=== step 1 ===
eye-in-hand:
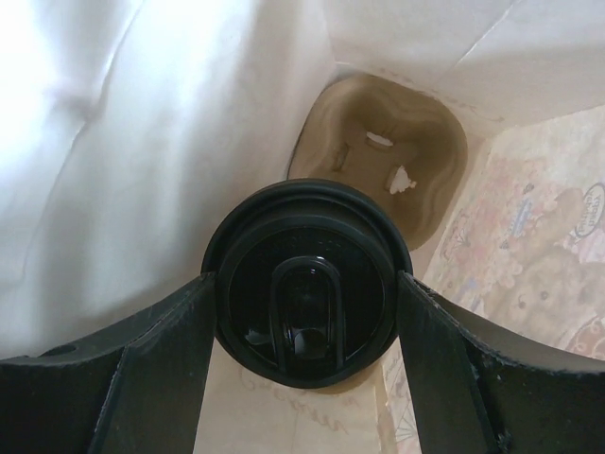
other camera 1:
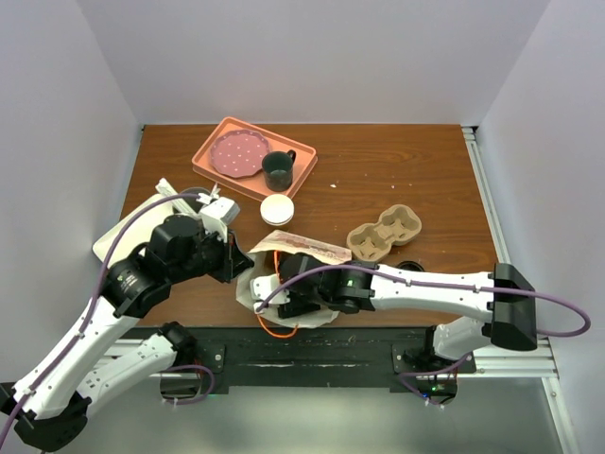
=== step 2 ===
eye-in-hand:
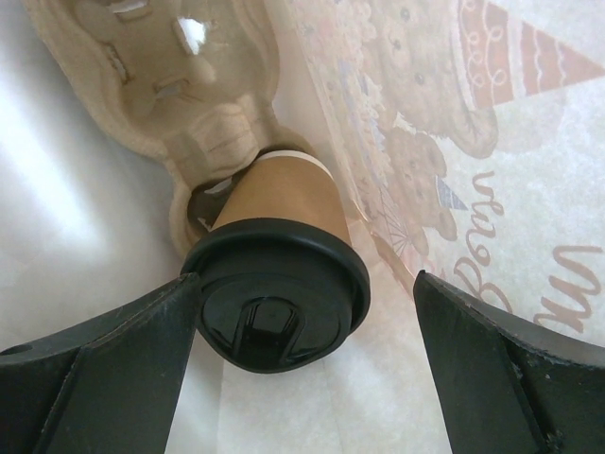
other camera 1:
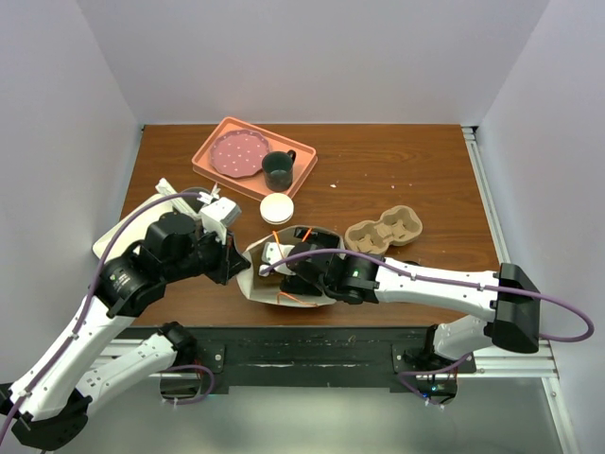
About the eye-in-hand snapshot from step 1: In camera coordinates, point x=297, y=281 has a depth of 5.5 in.
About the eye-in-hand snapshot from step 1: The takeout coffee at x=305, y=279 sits 5.5 in from the camera.
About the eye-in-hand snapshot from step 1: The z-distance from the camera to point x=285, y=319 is 5.7 in.
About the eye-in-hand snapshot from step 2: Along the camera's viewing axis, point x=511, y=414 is 3.0 in out.
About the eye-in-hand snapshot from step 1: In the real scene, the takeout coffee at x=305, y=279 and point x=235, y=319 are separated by 1.3 in, point to point.
